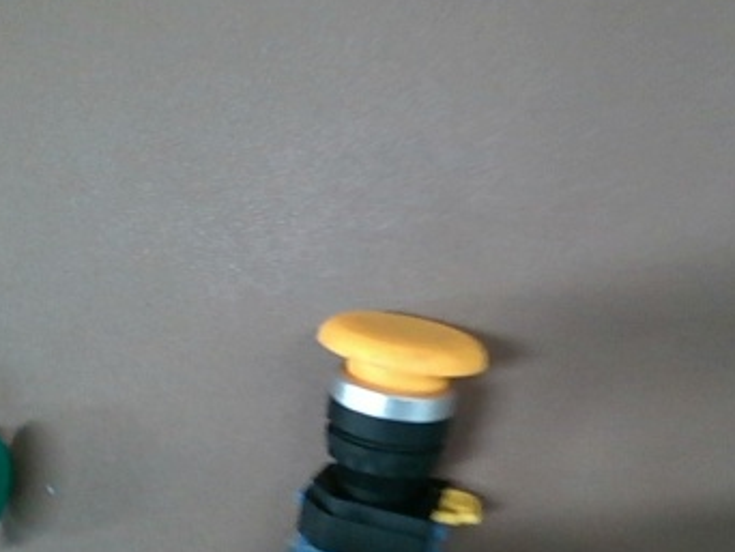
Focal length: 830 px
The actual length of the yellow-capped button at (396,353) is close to 4 cm.
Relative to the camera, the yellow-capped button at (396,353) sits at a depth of 19 cm.
